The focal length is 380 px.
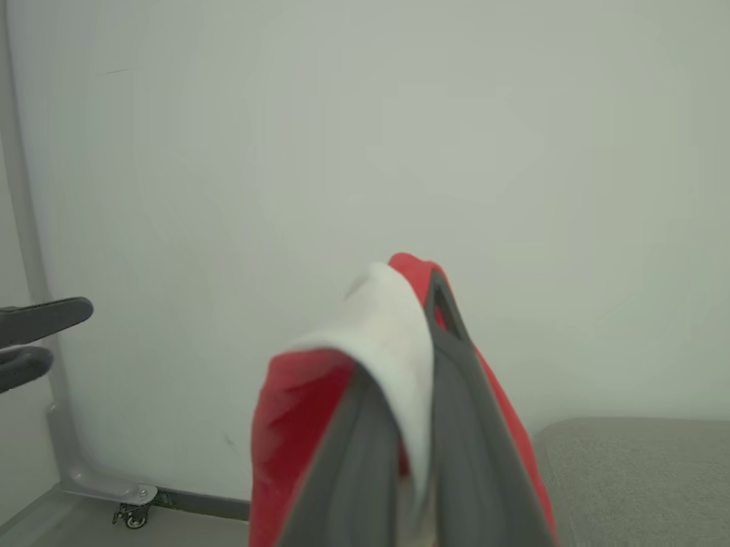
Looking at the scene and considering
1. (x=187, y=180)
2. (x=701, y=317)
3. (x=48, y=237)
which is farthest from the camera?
(x=48, y=237)

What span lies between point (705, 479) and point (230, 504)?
778mm

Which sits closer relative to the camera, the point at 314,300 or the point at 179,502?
the point at 314,300

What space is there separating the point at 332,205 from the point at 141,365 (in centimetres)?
48.1

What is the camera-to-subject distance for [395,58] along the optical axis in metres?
0.491

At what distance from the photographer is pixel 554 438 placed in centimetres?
46.5

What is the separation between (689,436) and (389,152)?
52.8cm

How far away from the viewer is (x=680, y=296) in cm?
47.3

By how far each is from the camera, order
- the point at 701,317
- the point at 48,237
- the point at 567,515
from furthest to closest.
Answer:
1. the point at 48,237
2. the point at 701,317
3. the point at 567,515

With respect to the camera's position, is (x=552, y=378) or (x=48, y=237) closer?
(x=552, y=378)

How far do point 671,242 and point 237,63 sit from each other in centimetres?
64.6

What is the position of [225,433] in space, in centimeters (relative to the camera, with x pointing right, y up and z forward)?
(-25.8, -29.8, 72.1)

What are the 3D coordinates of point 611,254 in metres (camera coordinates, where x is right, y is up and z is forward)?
(0.336, 0.026, 0.483)

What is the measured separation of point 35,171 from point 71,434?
0.504 m

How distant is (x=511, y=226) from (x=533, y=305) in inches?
4.77

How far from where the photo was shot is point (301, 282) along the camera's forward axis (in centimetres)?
61.1

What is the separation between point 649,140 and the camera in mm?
437

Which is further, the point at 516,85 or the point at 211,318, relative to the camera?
the point at 211,318

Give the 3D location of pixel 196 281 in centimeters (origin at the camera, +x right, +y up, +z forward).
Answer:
(-28.0, -1.3, 65.5)

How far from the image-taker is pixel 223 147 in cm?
58.2

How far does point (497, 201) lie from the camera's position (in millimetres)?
506

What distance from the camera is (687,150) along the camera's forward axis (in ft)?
1.402

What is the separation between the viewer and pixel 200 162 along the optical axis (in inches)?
23.53
